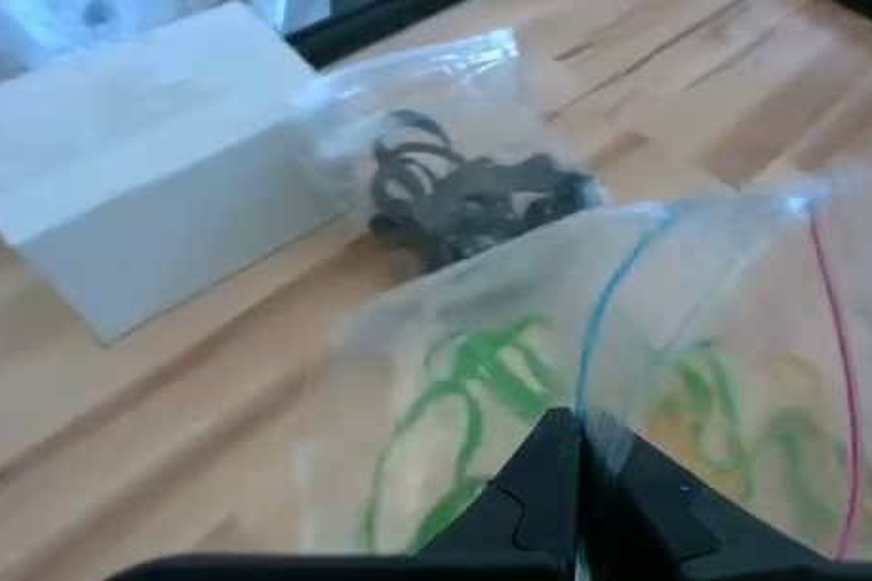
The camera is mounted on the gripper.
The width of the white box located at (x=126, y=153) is 15.5 centimeters.
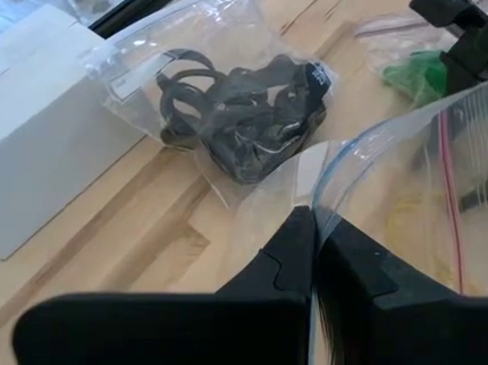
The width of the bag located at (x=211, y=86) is 14.5 centimeters.
